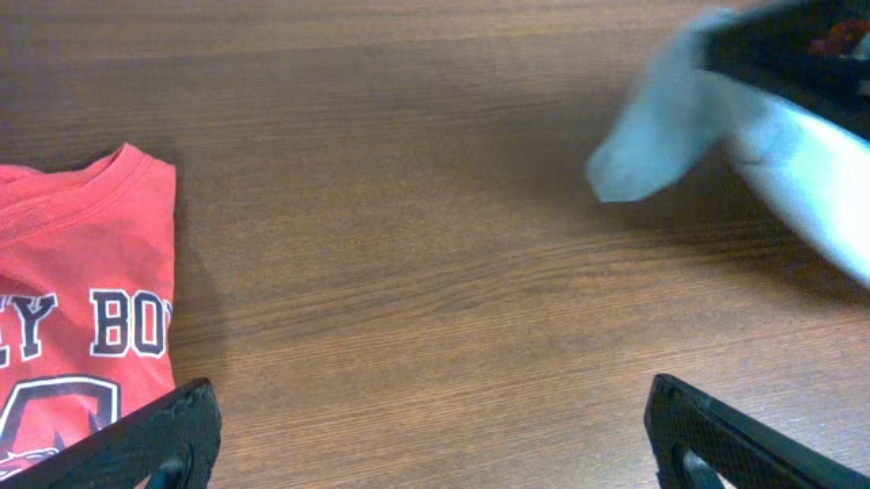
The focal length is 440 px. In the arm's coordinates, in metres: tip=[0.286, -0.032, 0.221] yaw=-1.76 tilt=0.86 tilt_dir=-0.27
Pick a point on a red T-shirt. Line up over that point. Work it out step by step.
Red T-shirt: at (86, 219)
Where the gripper would land: (400, 423)
Error right in the image ≈ -0.219 m
Error up in the image ≈ 0.124 m
Image right, in the arm's axes = (cos(yaw), sin(yaw)) = (cos(-1.76), sin(-1.76)) = (-0.188, -0.982)
Image up, in the arm's axes = (-sin(yaw), cos(yaw)) = (0.982, -0.188)
Move = error right · image right + error up · image up = -0.219 · (-0.188, -0.982) + 0.124 · (0.982, -0.188) = (0.163, 0.192) m
Goal = tip + move = (0.286, -0.032) + (0.163, 0.192) = (0.449, 0.160) m
Length of the move = √(0.163² + 0.192²) = 0.252 m
Lined up to begin with (within 0.02 m)? 0.252 ≥ 0.02, so no
